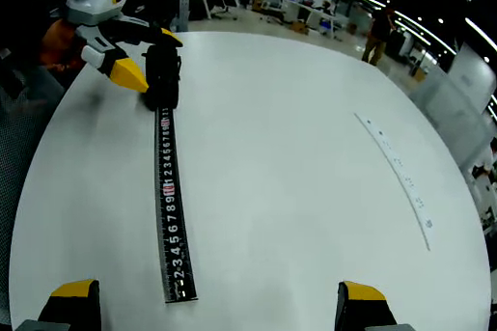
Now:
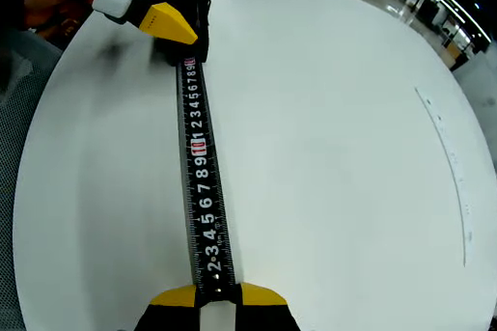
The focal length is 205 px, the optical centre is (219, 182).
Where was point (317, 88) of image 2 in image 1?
[263, 124]
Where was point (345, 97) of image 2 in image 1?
[286, 129]
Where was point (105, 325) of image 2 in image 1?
hidden
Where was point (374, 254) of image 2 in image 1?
[318, 237]
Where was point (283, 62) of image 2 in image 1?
[238, 108]
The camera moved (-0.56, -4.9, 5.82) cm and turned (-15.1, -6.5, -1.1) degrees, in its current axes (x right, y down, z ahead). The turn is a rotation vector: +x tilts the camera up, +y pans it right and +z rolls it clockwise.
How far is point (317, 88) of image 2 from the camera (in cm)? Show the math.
In image 1: (263, 124)
Lens distortion: too large to triangulate
Depth ≈ 16.3 cm
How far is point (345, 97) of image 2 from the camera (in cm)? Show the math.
In image 1: (286, 129)
Lens distortion: too large to triangulate
Depth ≈ 16.1 cm
